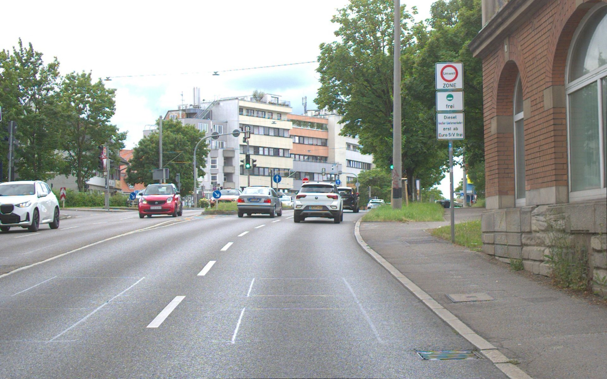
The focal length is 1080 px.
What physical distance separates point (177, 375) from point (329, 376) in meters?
1.18

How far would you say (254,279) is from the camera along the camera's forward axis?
653 inches

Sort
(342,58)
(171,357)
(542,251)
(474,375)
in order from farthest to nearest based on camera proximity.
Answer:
(342,58), (542,251), (171,357), (474,375)

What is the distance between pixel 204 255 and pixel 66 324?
33.6ft

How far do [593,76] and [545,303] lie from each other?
3.42 meters

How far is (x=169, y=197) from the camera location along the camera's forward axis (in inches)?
1932

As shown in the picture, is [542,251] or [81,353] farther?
[542,251]

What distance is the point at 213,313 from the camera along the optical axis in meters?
12.3

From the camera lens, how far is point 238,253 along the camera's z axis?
21.7 m

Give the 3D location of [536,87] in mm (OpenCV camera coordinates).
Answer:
(3578, -1488, 16484)

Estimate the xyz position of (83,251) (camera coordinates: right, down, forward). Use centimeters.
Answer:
(-444, 134, 2211)

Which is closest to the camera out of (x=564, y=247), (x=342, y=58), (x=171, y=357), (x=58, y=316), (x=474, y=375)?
(x=474, y=375)

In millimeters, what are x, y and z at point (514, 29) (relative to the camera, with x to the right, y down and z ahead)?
(3408, -2484, 17316)

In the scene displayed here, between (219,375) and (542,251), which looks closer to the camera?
(219,375)

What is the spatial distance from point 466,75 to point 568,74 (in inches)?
343

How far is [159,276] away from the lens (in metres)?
16.8

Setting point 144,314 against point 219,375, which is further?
point 144,314

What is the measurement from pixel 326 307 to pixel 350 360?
3.97 metres

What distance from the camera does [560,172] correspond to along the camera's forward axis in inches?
594

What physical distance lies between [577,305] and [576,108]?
3.54 meters

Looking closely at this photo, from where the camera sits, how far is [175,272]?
17639mm

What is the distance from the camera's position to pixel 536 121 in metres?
16.5

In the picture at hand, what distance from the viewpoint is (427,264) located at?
1867cm
